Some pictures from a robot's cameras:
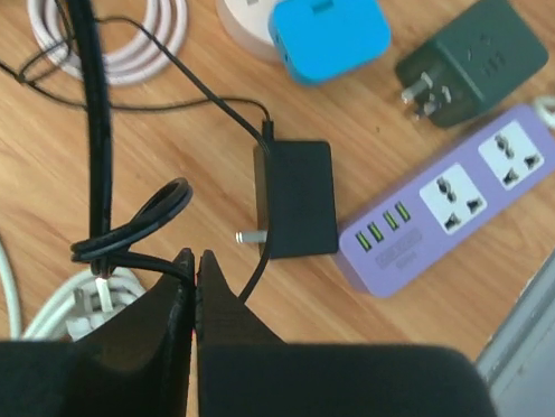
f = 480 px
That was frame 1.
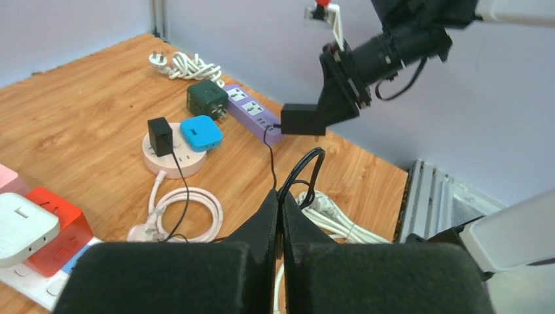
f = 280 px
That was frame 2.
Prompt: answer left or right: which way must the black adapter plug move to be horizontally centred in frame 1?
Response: left

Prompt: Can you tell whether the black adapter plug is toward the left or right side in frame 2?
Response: left

